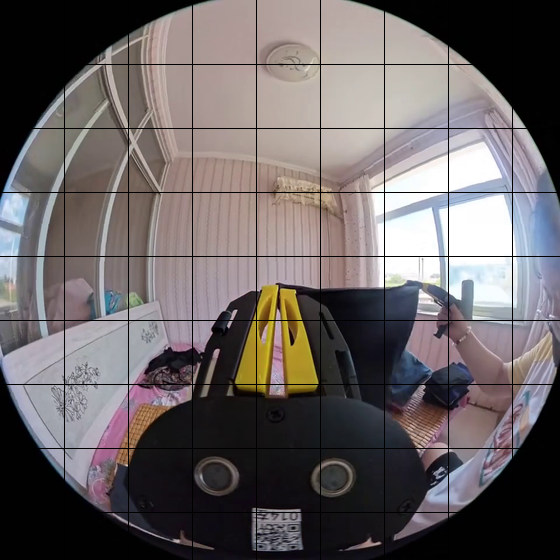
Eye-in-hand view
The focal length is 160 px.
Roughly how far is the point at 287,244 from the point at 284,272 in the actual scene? ~0.40 m
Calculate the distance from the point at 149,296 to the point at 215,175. ~1.81 m
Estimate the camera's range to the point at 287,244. ~2.27 m
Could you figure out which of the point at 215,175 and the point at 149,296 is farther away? the point at 215,175
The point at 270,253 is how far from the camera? ~2.19 m
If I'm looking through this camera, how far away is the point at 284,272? ~2.27 m
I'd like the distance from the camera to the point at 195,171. ~1.75 m
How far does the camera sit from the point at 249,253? ~2.09 m
